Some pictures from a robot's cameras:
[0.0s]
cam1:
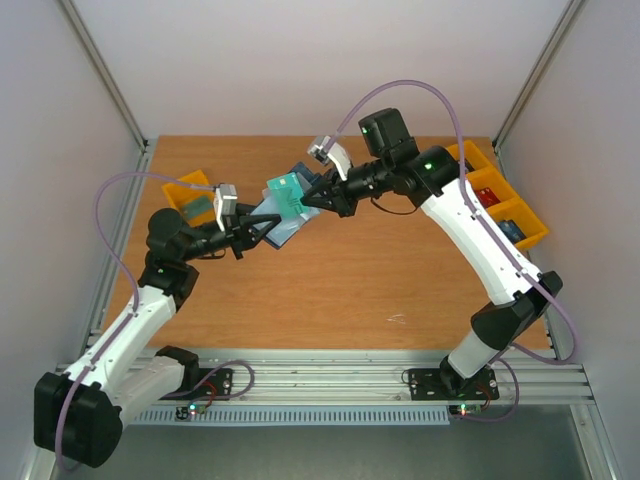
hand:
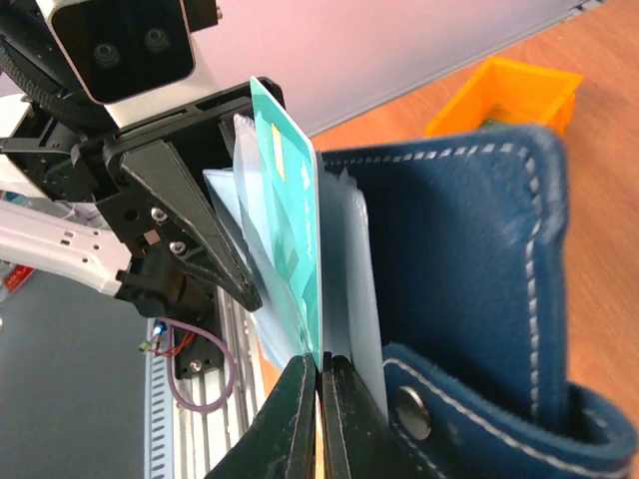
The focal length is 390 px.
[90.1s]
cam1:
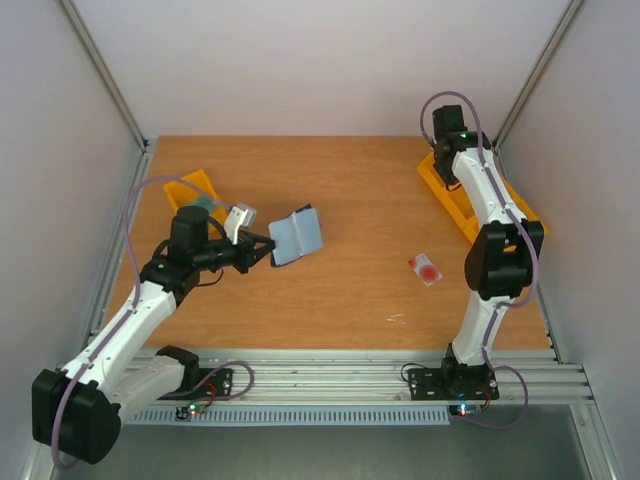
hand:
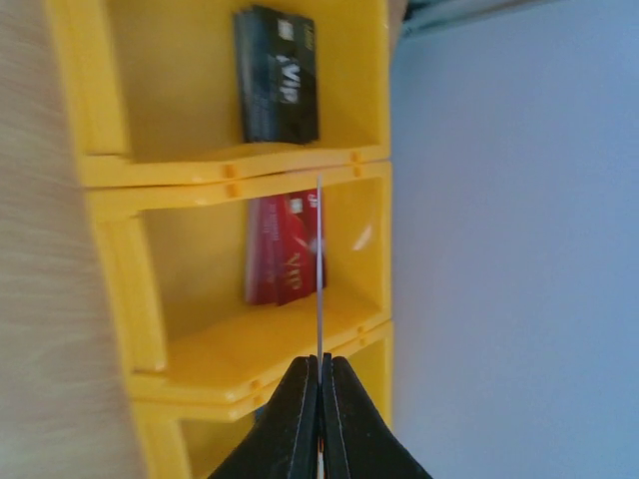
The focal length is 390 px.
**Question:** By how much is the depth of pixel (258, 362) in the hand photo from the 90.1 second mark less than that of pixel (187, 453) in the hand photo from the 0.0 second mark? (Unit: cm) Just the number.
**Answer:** 23.1

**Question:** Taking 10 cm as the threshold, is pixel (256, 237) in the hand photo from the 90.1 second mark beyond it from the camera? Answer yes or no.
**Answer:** yes

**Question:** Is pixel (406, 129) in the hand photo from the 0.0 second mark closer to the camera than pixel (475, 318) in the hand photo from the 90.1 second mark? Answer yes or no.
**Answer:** no

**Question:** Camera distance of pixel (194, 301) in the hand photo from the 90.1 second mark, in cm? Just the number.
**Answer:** 27.2

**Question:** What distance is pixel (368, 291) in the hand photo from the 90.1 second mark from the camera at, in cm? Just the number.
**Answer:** 29.7

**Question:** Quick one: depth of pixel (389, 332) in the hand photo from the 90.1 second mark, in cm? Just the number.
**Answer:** 29.9

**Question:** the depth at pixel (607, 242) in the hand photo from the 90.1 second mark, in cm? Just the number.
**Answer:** 25.9

